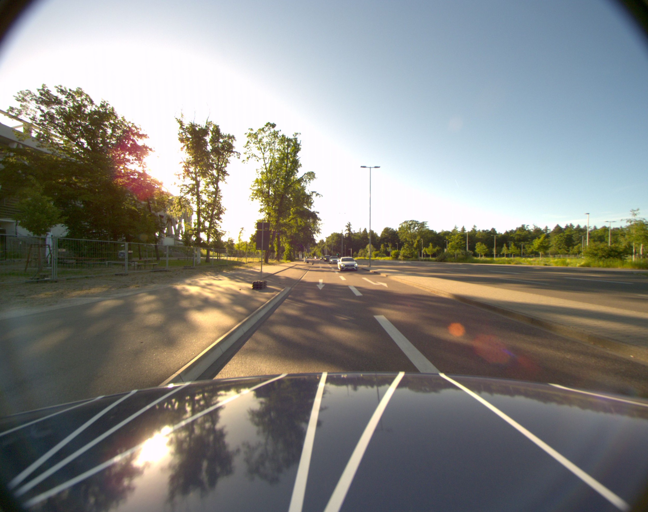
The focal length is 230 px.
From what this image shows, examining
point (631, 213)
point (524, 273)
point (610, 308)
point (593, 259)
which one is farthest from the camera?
point (631, 213)

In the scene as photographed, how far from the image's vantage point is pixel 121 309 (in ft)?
21.2

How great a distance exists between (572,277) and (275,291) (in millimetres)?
18457

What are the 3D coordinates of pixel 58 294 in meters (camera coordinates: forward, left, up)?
(8.10, 9.51, -1.28)

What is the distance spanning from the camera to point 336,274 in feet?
65.1

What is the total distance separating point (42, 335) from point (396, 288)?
11.2m

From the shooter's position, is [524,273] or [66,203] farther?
[66,203]

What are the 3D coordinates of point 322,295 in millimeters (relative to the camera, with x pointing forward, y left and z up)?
(9751, 116, -1589)

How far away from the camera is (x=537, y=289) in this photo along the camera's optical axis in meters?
9.80

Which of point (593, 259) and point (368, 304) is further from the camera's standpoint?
point (593, 259)

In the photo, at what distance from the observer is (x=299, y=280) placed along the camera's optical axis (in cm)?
1640

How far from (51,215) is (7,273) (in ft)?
15.4

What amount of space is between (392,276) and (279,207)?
2267 cm

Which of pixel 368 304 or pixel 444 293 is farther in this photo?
pixel 444 293

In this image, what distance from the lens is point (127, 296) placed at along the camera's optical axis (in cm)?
838

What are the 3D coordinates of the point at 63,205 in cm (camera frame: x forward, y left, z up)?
(2181, 2514, 511)

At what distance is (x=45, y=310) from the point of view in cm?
610

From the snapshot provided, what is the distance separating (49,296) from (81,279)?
5437mm

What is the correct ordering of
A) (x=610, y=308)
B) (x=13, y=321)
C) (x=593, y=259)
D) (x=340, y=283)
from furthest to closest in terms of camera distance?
(x=593, y=259), (x=340, y=283), (x=610, y=308), (x=13, y=321)

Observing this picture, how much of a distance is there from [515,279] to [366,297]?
1109cm

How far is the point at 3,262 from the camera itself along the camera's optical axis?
19.4 metres

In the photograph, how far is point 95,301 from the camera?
24.4ft

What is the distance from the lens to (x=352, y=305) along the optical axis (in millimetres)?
7646
